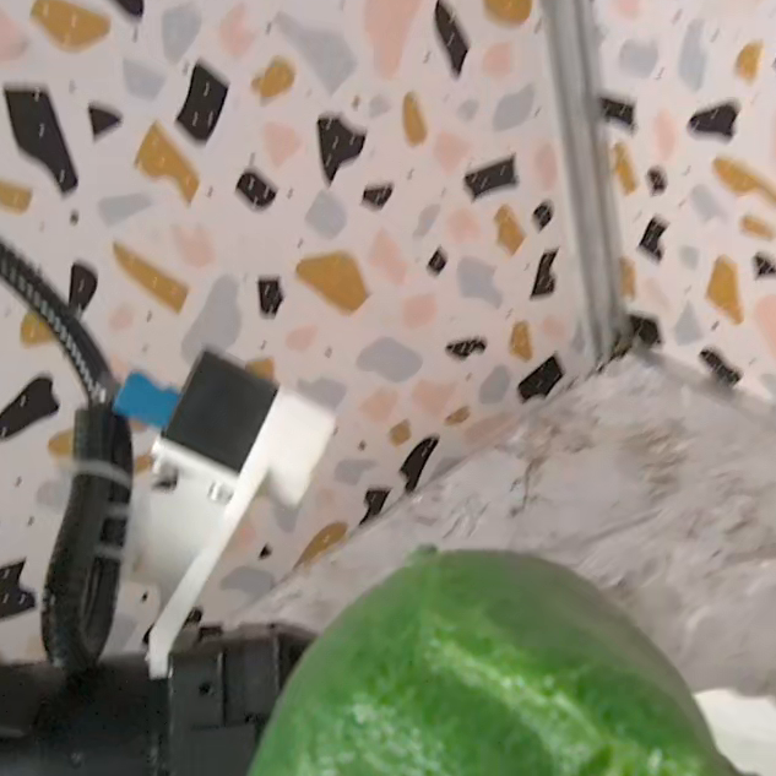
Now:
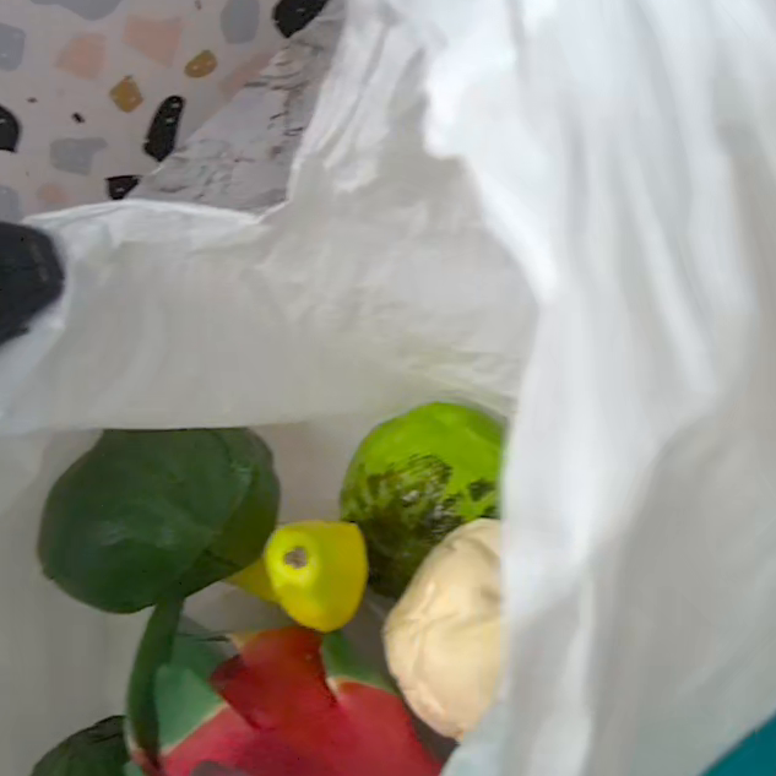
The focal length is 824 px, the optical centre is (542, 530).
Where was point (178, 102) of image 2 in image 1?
[433, 441]
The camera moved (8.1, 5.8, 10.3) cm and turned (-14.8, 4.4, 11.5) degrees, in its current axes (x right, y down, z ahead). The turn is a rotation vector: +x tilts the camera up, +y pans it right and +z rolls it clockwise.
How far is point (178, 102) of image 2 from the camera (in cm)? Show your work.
Match in image 1: (433, 441)
Lens distortion: small, but non-square pixels can throw off triangulation
Depth ≈ 62.0 cm
